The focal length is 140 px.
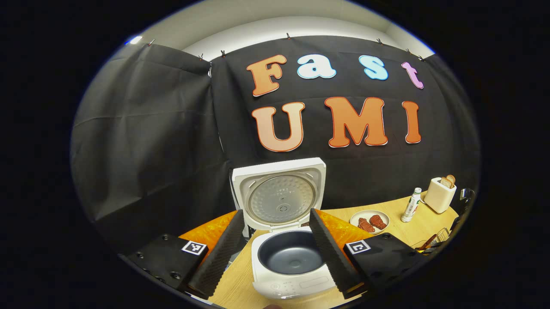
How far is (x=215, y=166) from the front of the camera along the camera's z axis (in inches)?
34.66

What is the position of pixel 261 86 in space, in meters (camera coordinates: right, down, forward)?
(-0.092, -0.518, 0.784)

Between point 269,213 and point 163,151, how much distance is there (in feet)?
1.857

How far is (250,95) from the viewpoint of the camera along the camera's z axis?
82.2 cm

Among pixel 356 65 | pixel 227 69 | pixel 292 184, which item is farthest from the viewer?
pixel 227 69

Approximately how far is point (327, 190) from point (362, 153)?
0.323m

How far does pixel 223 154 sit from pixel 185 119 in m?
0.425

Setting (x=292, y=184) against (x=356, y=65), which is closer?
(x=292, y=184)

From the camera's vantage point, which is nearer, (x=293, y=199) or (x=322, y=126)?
(x=293, y=199)

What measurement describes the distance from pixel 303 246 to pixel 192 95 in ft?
3.590

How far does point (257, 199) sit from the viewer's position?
352 millimetres

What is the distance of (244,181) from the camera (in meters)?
0.321

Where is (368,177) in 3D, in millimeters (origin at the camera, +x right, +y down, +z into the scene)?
(540, 143, 655)

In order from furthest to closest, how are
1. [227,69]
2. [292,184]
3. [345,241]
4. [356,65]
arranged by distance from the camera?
1. [227,69]
2. [356,65]
3. [292,184]
4. [345,241]

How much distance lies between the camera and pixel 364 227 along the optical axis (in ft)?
1.403

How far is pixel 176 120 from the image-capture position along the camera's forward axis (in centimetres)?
57.4

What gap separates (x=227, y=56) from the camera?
82.1cm

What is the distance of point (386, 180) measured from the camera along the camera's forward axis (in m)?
0.601

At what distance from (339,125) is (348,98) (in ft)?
0.619

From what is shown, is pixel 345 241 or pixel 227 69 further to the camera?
pixel 227 69

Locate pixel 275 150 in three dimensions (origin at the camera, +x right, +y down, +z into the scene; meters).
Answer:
(0.002, -0.037, 0.840)

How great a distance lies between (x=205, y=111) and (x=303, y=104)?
25.81 inches

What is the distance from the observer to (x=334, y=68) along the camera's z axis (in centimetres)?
59.8
